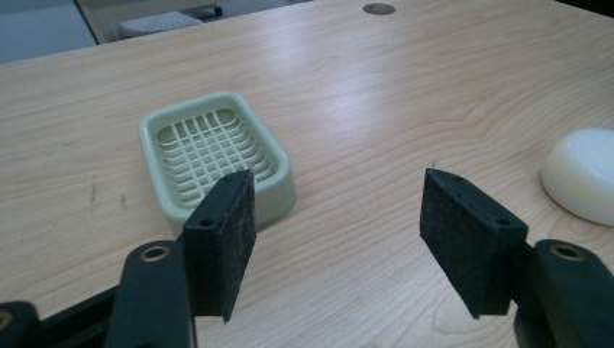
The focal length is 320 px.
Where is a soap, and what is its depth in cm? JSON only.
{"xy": [584, 174], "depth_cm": 19.3}
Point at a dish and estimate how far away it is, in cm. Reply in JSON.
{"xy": [217, 155], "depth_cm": 23.7}
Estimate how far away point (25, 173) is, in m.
0.252
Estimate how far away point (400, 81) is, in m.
0.330
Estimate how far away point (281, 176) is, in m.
0.195
